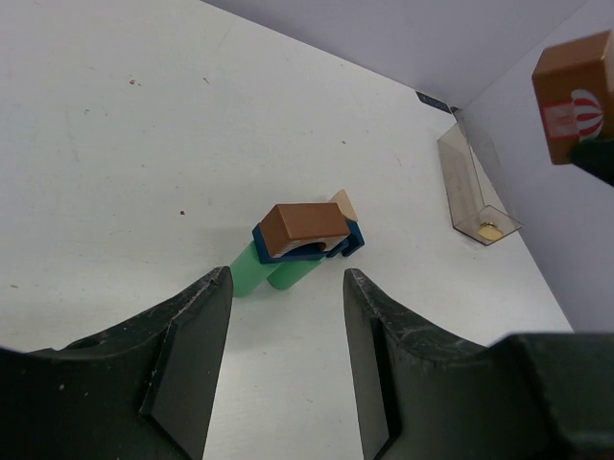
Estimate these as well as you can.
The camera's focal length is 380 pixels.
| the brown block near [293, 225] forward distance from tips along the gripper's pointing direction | 9.0 cm |
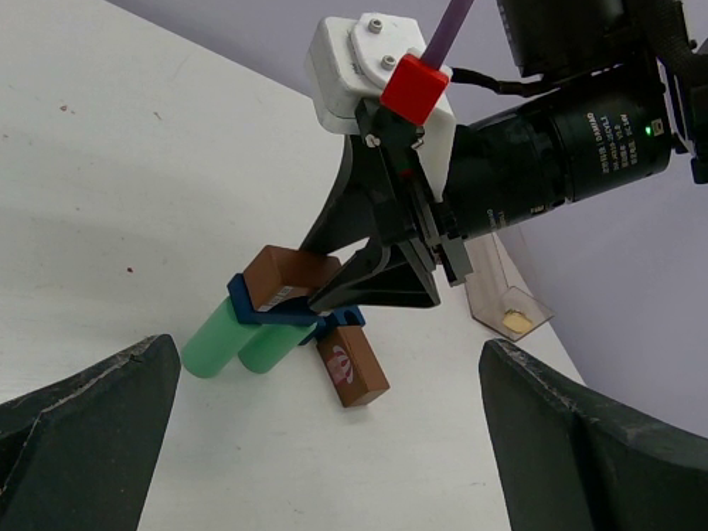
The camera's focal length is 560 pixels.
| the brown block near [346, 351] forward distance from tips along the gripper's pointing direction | 16.0 cm |
